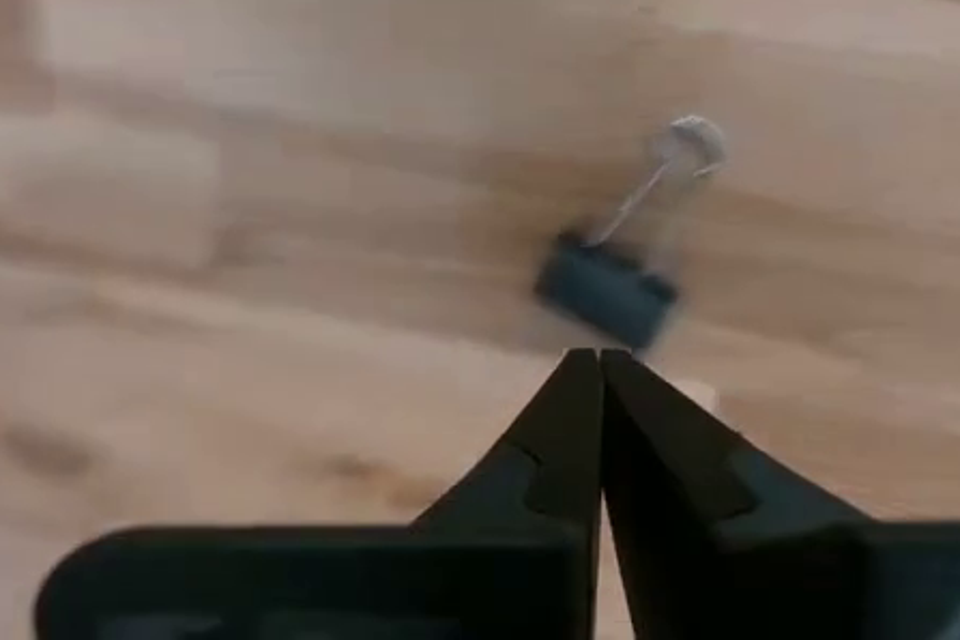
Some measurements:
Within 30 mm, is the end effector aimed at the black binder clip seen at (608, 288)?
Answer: yes
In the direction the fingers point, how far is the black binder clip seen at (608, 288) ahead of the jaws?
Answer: roughly 0.066 m
